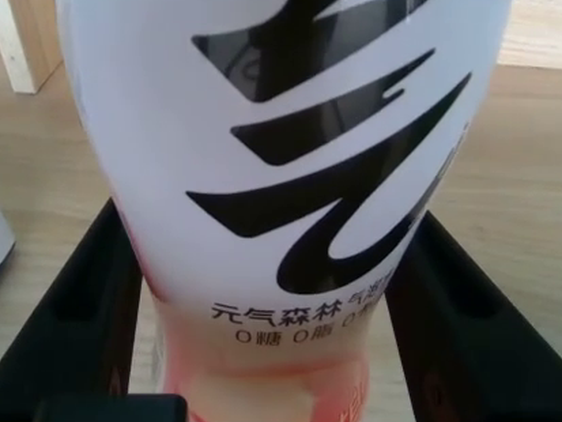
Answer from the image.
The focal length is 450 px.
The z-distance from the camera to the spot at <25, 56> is 26.0 centimetres.
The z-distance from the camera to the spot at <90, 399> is 6.0 centimetres.
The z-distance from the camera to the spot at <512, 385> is 7.4 centimetres.
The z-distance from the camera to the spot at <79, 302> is 8.3 centimetres.
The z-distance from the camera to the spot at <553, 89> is 32.6 centimetres.
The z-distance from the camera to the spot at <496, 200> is 24.4 centimetres.
